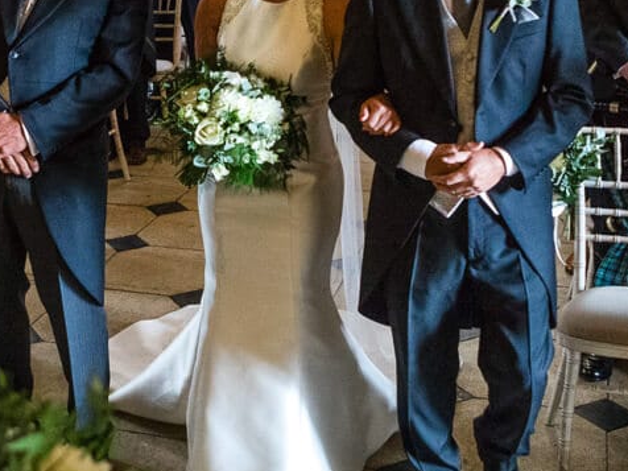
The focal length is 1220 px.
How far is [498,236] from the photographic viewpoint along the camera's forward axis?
3256mm

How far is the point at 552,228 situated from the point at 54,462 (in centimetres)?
219

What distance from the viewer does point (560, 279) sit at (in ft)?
17.8

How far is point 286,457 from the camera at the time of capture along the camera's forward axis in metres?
3.42

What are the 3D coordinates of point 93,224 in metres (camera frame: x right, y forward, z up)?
(-0.65, 3.58, 0.03)

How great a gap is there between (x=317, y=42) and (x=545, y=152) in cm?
72

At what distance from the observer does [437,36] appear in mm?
3147

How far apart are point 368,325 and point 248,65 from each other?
123cm

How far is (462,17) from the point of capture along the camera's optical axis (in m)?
3.19

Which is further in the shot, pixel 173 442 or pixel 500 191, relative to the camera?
pixel 173 442

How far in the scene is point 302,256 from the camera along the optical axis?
11.6ft

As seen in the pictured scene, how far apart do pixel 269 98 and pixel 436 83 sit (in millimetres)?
458

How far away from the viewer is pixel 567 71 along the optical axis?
322 centimetres

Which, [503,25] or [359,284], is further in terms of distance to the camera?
[359,284]

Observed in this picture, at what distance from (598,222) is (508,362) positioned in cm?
162

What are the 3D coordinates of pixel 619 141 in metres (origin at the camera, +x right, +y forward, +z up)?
(0.93, 3.83, 0.29)

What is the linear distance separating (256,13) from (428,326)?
1.01 m

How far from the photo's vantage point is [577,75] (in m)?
3.23

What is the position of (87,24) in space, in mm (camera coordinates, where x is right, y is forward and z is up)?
(-650, 3450, 606)

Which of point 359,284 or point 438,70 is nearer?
point 438,70

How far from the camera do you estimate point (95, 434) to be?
5.23 feet
